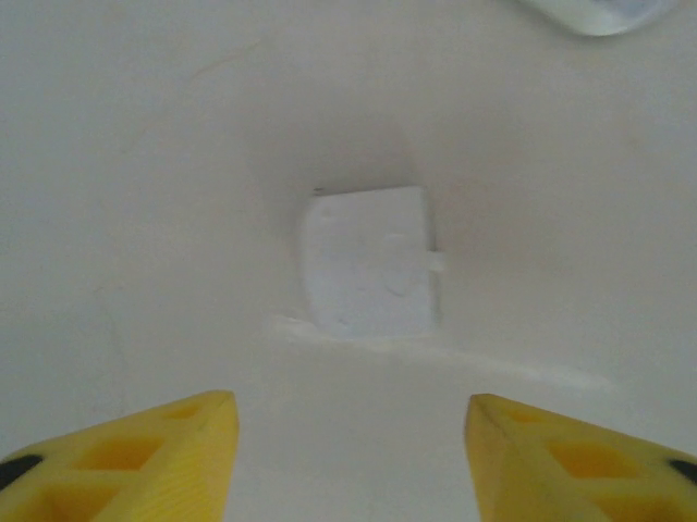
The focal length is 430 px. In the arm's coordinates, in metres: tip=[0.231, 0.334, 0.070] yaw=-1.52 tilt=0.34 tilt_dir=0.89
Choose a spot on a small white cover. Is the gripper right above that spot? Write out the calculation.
Small white cover: pixel (373, 262)
Going straight down, the gripper lands at: (391, 327)
Offset right in the image ≈ -0.007 m
Offset up in the image ≈ 0.021 m
Image right, in the arm's axes = (cos(yaw), sin(yaw)) = (cos(-1.52), sin(-1.52)) = (0.051, -0.999)
Image up, in the arm's axes = (-sin(yaw), cos(yaw)) = (0.999, 0.051)
Move = offset right * image right + offset up * image up = -0.007 * (0.051, -0.999) + 0.021 * (0.999, 0.051) = (0.021, 0.008) m
Target = tip + move = (0.231, 0.334) + (0.021, 0.008) = (0.252, 0.342) m
Length of the move = sqrt(0.021^2 + 0.008^2) = 0.022 m
Lined up (within 0.02 m)? 0.022 >= 0.02, so no
